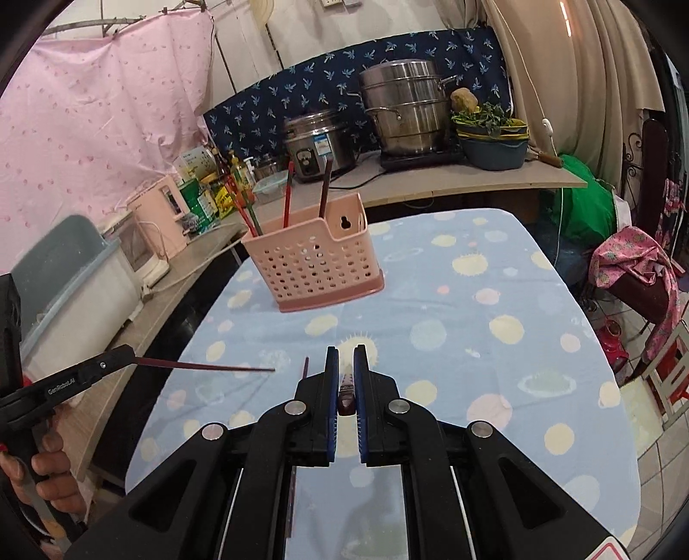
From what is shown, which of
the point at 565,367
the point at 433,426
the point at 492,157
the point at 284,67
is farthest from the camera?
the point at 284,67

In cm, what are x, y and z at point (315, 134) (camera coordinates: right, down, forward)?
(-11.1, -54.6, 82.2)

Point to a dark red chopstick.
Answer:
(207, 366)

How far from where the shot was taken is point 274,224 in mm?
418

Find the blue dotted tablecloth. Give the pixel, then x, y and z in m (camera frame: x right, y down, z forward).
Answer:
(474, 328), at (0.161, 0.048, 0.307)

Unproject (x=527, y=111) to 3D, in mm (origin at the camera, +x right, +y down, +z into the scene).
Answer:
(738, -724, 712)

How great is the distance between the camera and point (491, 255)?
0.40 m

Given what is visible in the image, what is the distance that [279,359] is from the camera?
372mm

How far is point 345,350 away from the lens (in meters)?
0.35

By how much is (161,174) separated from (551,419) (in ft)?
4.36

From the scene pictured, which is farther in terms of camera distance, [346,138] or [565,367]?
[346,138]

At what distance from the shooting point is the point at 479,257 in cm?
41.0

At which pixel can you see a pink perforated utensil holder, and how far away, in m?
(310, 267), 0.397 m

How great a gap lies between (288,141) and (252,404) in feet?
2.95

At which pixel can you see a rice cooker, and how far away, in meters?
[319, 142], 0.841 meters

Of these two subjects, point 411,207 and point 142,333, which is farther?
point 411,207

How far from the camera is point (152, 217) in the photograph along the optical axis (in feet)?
2.11

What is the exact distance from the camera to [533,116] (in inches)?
27.84

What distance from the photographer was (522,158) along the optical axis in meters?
0.59

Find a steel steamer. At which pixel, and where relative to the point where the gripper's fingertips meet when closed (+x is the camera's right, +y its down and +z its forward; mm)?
(405,108), offset (174, -574, 518)

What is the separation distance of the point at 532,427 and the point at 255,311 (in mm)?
470

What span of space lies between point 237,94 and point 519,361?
4.676 ft
